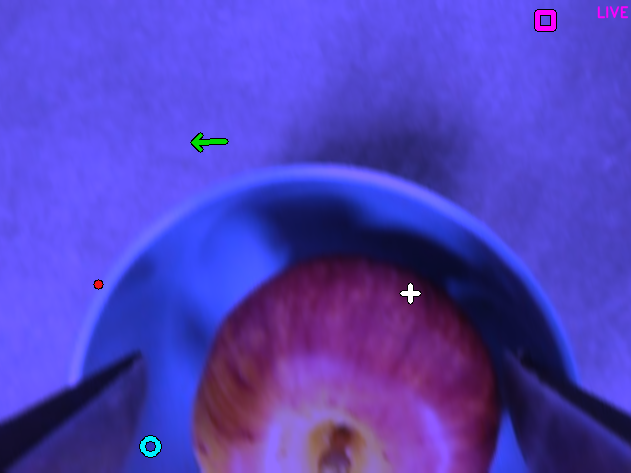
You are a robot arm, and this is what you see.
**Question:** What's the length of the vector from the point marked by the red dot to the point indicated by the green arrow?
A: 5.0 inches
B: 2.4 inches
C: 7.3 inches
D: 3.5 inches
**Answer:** B

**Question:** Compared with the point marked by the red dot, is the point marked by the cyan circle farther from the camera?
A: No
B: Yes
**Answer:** A

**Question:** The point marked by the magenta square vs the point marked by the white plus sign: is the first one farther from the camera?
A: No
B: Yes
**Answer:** B

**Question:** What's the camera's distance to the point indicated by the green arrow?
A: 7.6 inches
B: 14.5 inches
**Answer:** A

